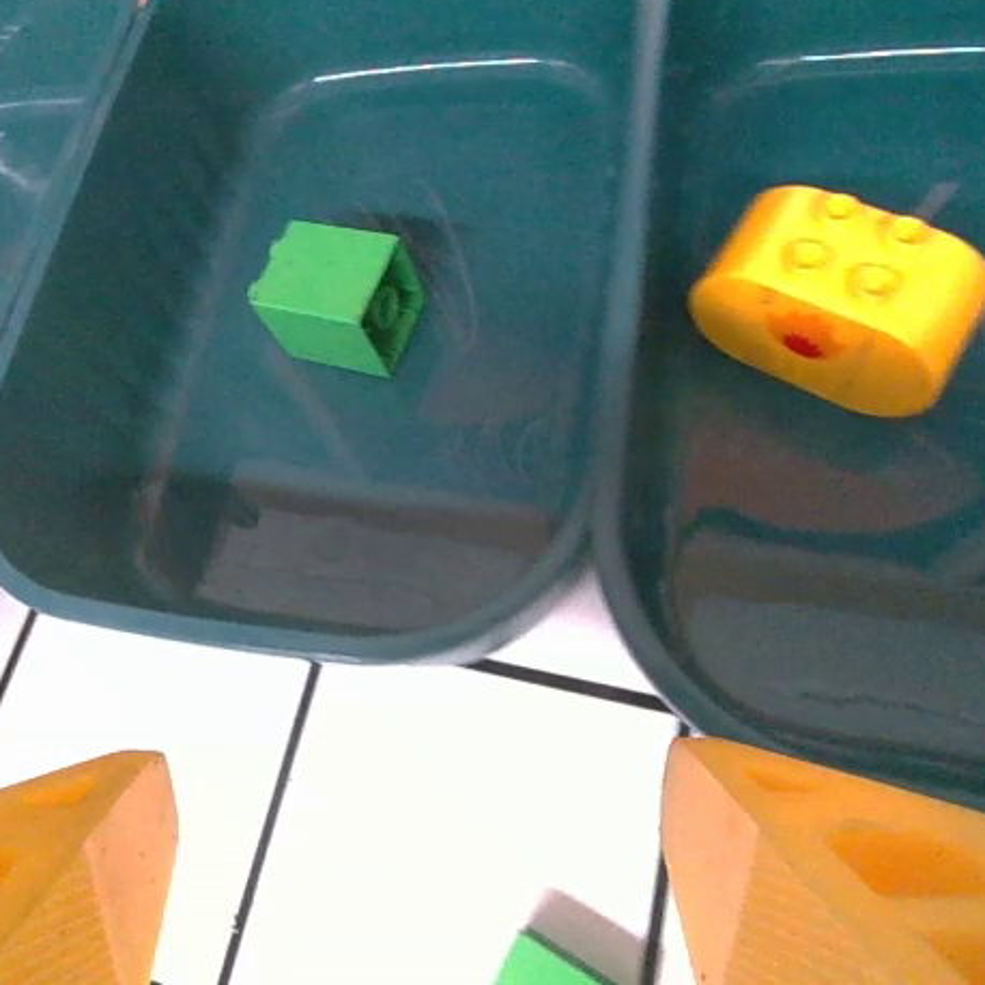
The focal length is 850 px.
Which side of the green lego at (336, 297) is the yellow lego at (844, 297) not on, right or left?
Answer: Left
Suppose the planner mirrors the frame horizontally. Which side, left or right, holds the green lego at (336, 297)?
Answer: Right
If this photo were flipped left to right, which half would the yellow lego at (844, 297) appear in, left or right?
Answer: Left
